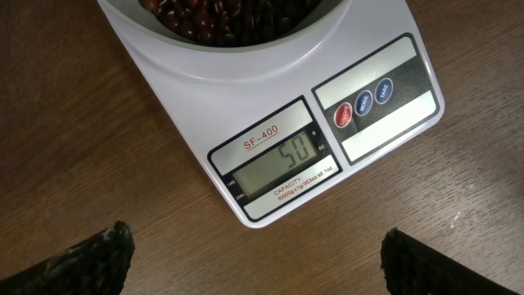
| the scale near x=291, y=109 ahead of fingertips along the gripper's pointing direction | 8 centimetres |
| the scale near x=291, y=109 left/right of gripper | right |
